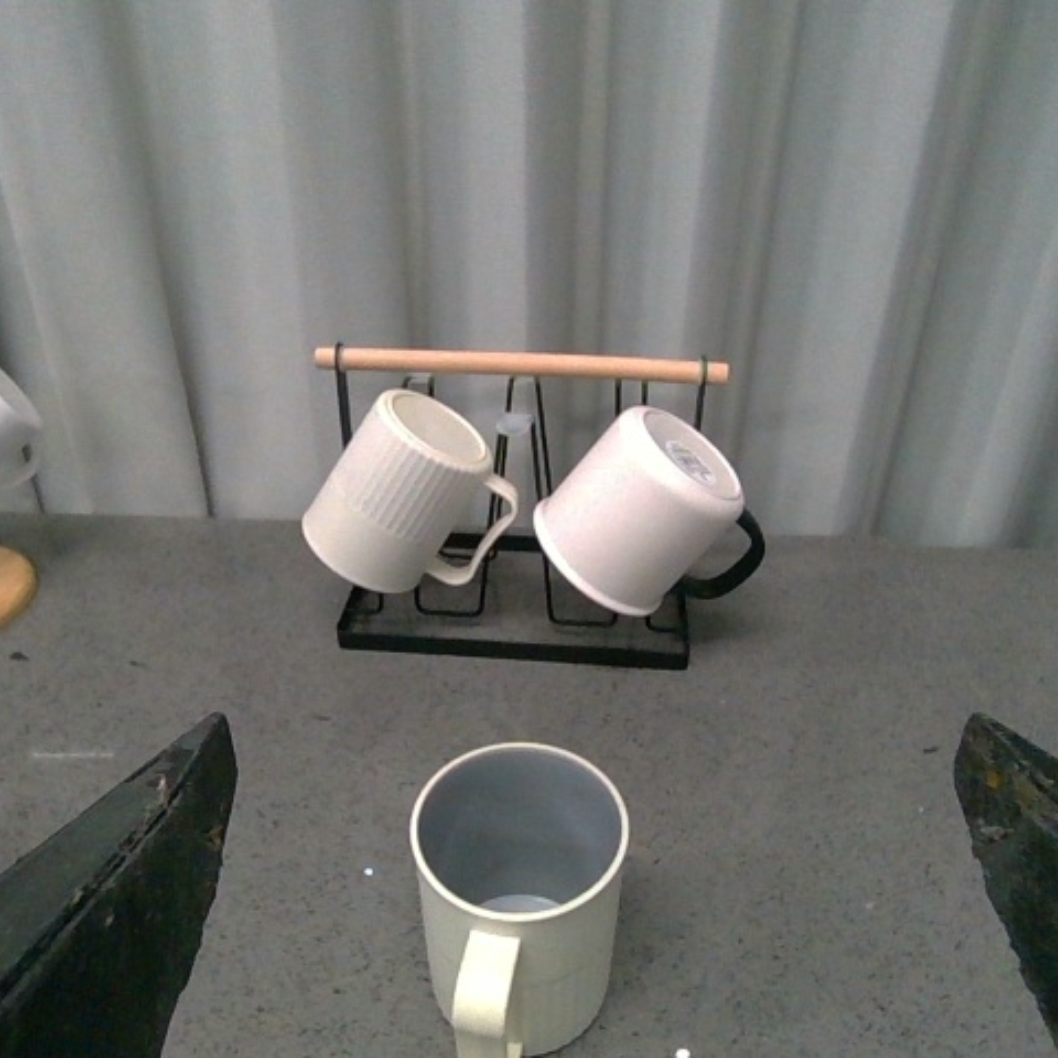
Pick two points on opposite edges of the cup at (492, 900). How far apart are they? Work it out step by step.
Real span ~ 7.1 cm
Opposite edges: (422, 900), (618, 900)
Apparent span = 618 - 422 = 196 px
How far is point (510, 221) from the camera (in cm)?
59.2
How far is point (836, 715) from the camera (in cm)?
51.6
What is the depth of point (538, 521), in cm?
51.5
